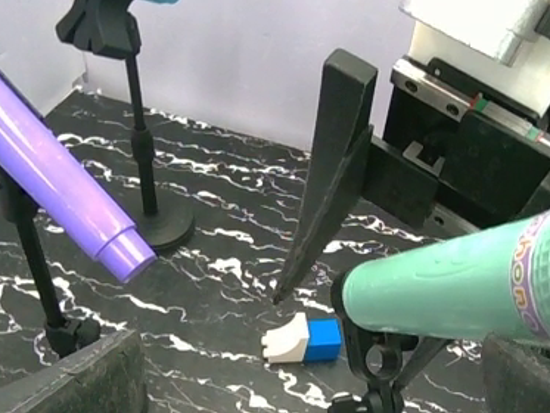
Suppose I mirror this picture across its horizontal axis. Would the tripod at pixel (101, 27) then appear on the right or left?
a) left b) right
a
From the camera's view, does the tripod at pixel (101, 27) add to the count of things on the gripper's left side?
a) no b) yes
b
